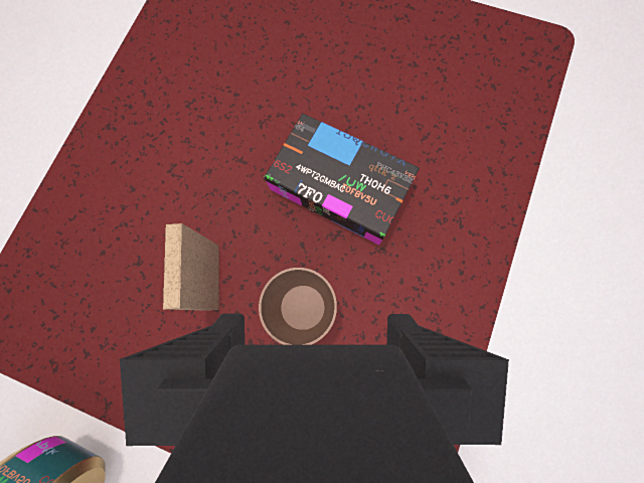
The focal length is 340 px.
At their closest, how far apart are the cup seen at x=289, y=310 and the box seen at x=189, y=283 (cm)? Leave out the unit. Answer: 3.6
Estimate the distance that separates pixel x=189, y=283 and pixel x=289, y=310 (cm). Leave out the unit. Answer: 7.1
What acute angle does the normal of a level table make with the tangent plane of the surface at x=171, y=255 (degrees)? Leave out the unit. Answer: 90
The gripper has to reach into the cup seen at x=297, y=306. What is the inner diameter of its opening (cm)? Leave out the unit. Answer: 4.4
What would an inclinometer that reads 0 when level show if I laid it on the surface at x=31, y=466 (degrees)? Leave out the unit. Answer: 69
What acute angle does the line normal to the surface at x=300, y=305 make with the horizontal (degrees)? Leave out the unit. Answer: 90
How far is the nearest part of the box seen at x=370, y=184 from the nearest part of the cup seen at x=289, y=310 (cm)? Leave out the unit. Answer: 4.2
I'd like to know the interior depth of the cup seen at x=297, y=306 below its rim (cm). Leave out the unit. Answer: 3.4
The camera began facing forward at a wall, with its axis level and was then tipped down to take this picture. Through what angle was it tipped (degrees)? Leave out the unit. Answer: 78
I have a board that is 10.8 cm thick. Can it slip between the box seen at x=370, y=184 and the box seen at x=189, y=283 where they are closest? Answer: no
